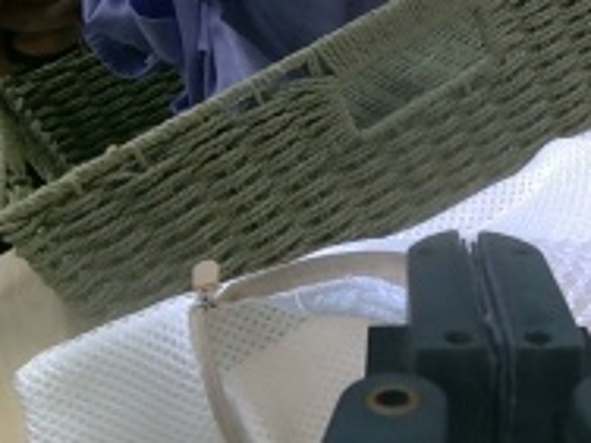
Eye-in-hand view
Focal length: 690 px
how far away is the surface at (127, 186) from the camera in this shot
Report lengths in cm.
about 29.9cm

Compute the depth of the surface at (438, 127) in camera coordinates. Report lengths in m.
about 0.336m

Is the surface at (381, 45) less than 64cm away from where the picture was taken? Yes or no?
yes

